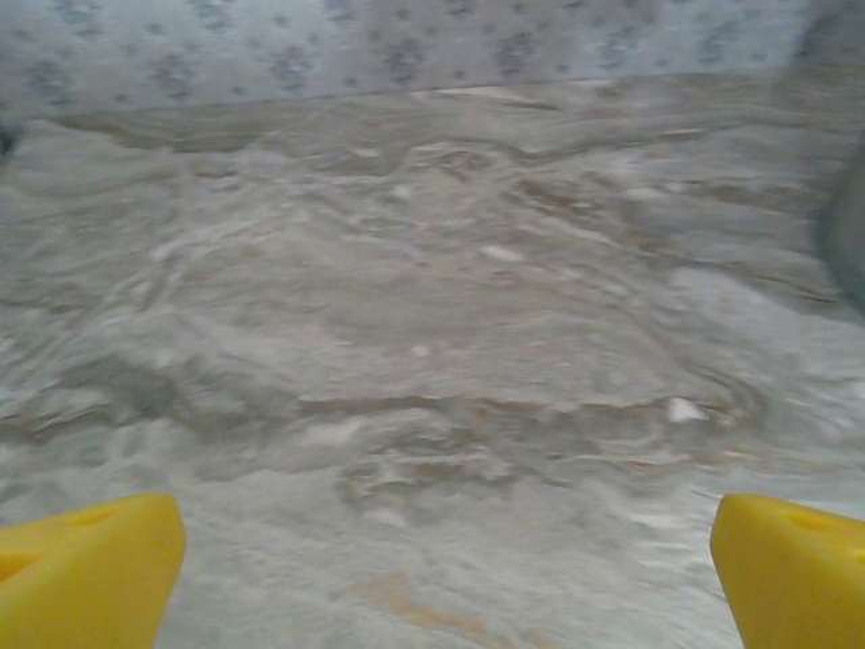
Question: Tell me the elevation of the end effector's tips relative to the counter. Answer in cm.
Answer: About 21 cm.

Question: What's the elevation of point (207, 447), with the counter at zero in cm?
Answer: About 0 cm.

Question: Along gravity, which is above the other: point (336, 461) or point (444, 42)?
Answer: Point (444, 42).

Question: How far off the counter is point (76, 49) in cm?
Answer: About 6 cm.

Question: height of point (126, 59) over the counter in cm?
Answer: About 5 cm.

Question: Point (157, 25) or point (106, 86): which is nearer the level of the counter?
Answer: Point (106, 86).

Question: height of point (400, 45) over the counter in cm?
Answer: About 5 cm.

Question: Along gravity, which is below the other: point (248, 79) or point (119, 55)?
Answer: Point (248, 79).

